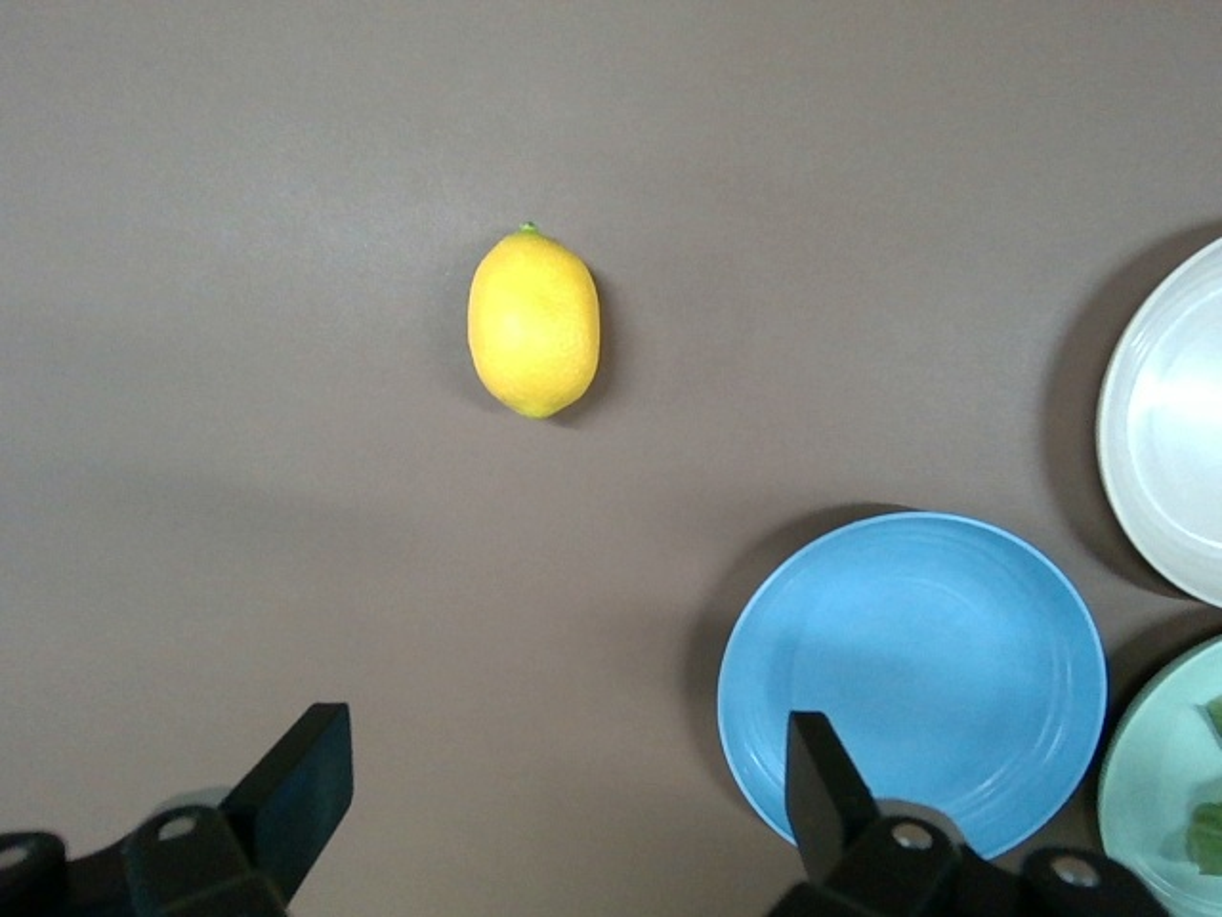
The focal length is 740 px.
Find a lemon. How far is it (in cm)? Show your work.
Location: (531, 310)
Edge pixels: (533, 226), (533, 417)
Span in pixels = 417 - 226 = 191 px
Actual span ≈ 8.9 cm
Depth = focal length * actual span / span in pixels = 740 * 8.9 / 191 = 34.5 cm
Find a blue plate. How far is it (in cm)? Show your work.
Location: (948, 650)
Edge pixels: (722, 666), (1105, 696)
Span in pixels = sqrt((1105 - 722)^2 + (696 - 666)^2) = 384 px
Actual span ≈ 19.4 cm
Depth = focal length * actual span / span in pixels = 740 * 19.4 / 384 = 37.4 cm
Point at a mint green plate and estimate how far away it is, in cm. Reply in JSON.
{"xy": [1165, 753], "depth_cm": 39.3}
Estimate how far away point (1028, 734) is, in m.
0.39
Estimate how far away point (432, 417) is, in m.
0.39
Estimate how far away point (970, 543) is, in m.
0.38
